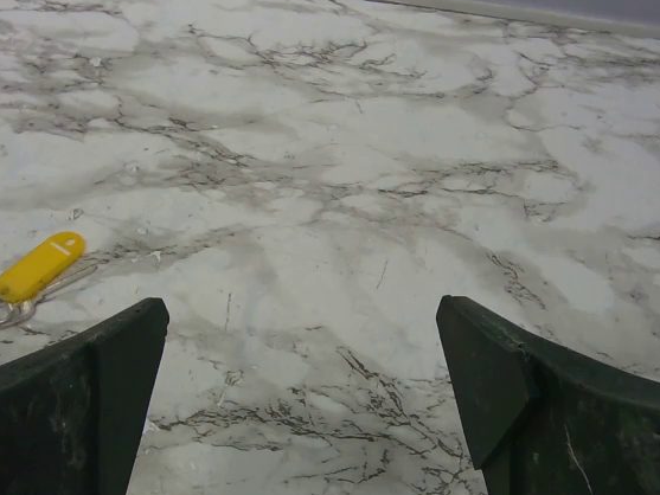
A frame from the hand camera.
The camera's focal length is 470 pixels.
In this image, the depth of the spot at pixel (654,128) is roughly 0.341m.
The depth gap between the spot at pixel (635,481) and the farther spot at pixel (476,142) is 0.258m.
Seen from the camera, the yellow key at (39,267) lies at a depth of 0.236m.
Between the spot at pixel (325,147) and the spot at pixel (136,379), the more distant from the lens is the spot at pixel (325,147).
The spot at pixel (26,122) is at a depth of 0.304m.
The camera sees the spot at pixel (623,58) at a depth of 0.394m.
